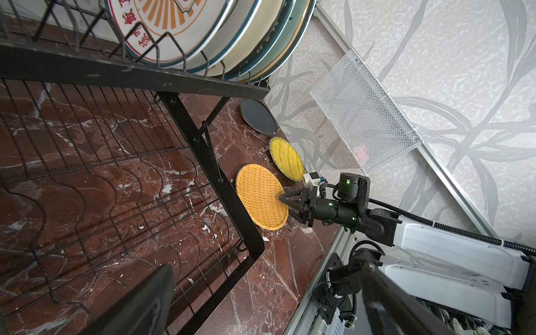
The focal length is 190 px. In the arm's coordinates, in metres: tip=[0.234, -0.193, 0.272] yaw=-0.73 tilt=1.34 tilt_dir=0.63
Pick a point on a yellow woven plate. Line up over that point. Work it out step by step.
Yellow woven plate: pixel (259, 189)
Going straight down, the gripper lands at: (129, 330)
Offset right in the picture ≈ 0.185 m
Offset up in the picture ≈ 0.297 m
Picture right, in the arm's axes = (cos(yaw), sin(yaw)) = (cos(-0.73), sin(-0.73)) = (0.745, -0.667)
Picture up, in the arm's axes = (-sin(yaw), cos(yaw)) = (0.667, 0.745)
Move = offset right × picture right + offset up × picture up = 0.185 × (0.745, -0.667) + 0.297 × (0.667, 0.745) = (0.336, 0.098) m
Target = tip + move = (0.234, -0.193) + (0.336, 0.098) = (0.570, -0.095) m
Length of the move = √(0.336² + 0.098²) = 0.350 m
Already lined up (within 0.02 m)? 0.350 ≥ 0.02, so no
